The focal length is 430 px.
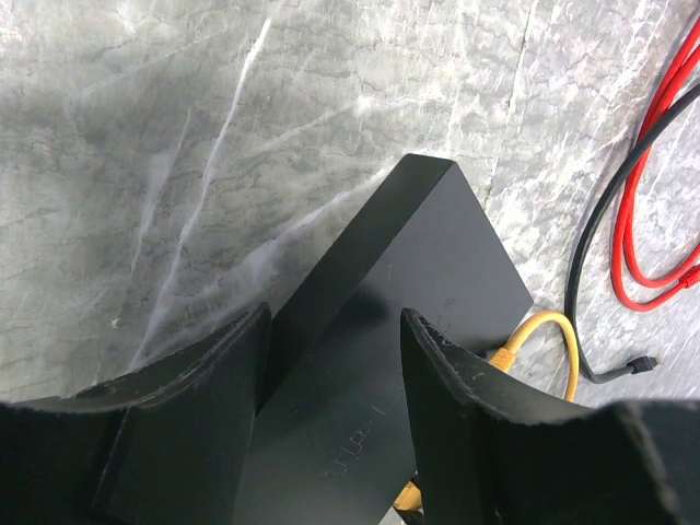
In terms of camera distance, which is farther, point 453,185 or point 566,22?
point 566,22

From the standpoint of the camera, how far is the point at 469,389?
78 millimetres

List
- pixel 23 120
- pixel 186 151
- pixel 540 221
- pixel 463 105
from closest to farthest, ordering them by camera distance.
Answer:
pixel 23 120, pixel 186 151, pixel 463 105, pixel 540 221

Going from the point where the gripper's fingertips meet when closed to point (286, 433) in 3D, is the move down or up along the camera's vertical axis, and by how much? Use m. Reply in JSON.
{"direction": "down", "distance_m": 0.039}

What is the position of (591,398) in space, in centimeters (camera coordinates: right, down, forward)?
(21.0, 11.6, 36.8)

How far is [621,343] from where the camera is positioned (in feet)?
1.21

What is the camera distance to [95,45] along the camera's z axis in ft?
0.34

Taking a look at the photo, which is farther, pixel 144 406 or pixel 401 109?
pixel 401 109

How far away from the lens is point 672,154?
31.1cm

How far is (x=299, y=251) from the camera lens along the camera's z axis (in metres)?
0.15

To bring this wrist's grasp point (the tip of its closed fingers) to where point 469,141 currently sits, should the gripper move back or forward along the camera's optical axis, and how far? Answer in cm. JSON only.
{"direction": "forward", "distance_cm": 3.7}

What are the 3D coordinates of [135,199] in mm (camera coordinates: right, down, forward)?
(-59, -18, 118)

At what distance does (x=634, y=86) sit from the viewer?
25.3cm

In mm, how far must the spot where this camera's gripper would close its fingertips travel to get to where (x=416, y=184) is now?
56

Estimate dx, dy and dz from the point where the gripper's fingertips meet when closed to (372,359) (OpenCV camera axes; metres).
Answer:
(0.014, 0.016, 0.005)

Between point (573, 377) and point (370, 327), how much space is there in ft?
0.77

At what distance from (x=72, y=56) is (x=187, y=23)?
0.03 meters

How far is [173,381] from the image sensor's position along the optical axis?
82mm

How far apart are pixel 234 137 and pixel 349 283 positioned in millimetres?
58

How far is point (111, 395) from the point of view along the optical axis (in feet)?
0.24

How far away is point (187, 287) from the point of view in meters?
0.13

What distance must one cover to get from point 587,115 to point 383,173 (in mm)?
144

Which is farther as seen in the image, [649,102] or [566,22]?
[649,102]

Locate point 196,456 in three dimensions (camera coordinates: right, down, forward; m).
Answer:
(-0.031, 0.038, 0.085)

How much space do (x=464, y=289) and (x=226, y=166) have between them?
10.3 centimetres

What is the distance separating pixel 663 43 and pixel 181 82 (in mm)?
287

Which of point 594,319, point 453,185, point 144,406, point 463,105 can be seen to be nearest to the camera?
point 144,406
